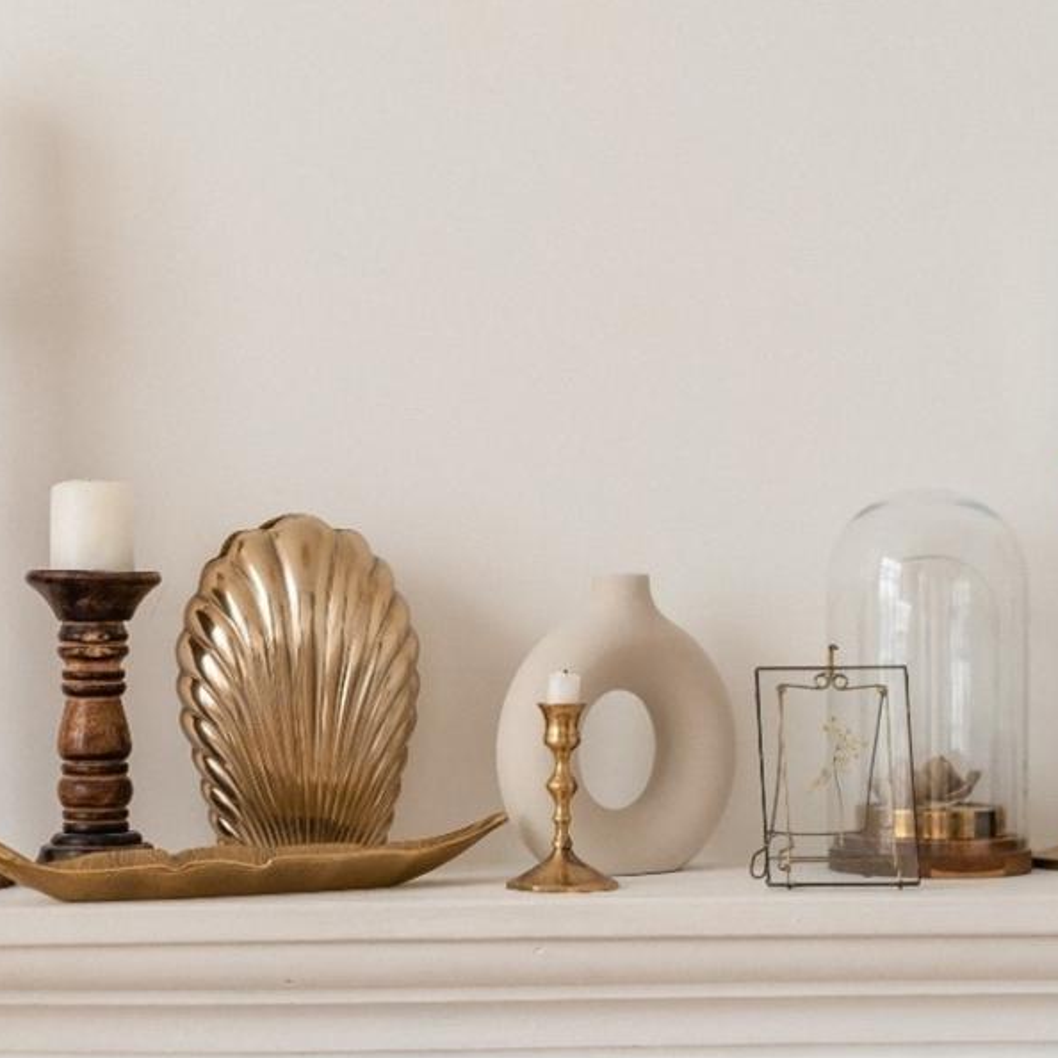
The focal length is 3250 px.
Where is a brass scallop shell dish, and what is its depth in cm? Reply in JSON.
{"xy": [298, 686], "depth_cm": 220.6}
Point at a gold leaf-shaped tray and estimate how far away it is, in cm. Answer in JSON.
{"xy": [225, 868], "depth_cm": 213.2}
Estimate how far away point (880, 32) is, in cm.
230.5
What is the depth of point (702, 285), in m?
2.301
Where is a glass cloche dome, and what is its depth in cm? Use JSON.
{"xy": [952, 674], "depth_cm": 223.3}
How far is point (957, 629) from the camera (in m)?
2.233
